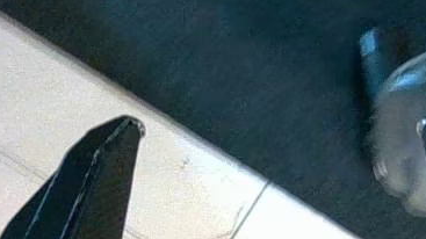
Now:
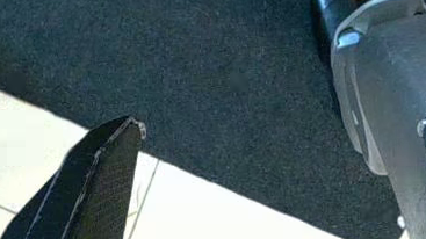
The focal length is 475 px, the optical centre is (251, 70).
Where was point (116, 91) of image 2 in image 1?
[238, 107]
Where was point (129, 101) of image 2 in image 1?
[249, 119]
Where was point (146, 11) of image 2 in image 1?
[287, 32]
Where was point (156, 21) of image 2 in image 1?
[294, 44]
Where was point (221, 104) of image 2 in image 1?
[343, 138]
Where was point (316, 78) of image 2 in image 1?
out of view
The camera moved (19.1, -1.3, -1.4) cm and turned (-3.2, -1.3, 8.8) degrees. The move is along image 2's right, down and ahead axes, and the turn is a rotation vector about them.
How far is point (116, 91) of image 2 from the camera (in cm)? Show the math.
In image 1: (238, 107)
Lens distortion: small
Without the rotation = (238, 107) rotated by (3.2, 1.3, -8.8) degrees = (253, 81)
Disparity in x = 253 - 116 = 137 px
Pixels from centre = 253 - 251 = 2 px
Depth = (focal length * move right - pixels from centre * move ahead) / disparity = (475 * 19.1 - 2 * (-1.4)) / 137 = (9072.5 - (-2.8)) / 137 = 9075.3 / 137 = 66.2 cm
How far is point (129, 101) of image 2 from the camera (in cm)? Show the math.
In image 1: (249, 119)
Lens distortion: small
Without the rotation = (249, 119) rotated by (3.2, 1.3, -8.8) degrees = (265, 91)
Disparity in x = 265 - 129 = 136 px
Pixels from centre = 265 - 251 = 14 px
Depth = (focal length * move right - pixels from centre * move ahead) / disparity = (475 * 19.1 - 14 * (-1.4)) / 136 = (9072.5 - (-19.6)) / 136 = 9092.1 / 136 = 66.9 cm
